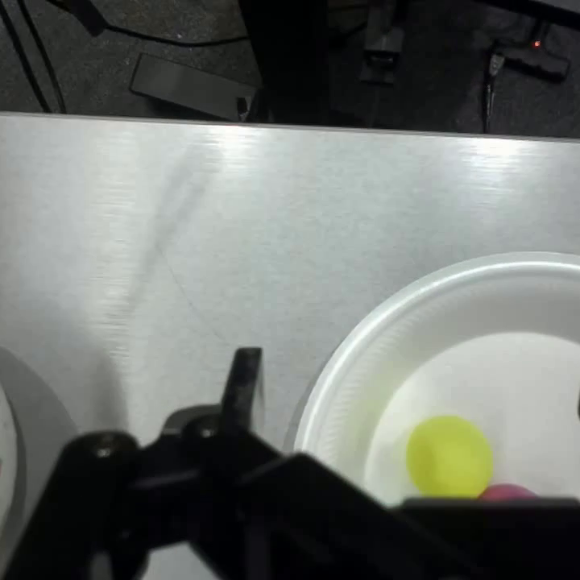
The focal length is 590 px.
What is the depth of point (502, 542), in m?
0.09
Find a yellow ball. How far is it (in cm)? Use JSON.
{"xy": [448, 445], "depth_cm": 26.4}
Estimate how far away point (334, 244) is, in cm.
30.5
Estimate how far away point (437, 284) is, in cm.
27.5
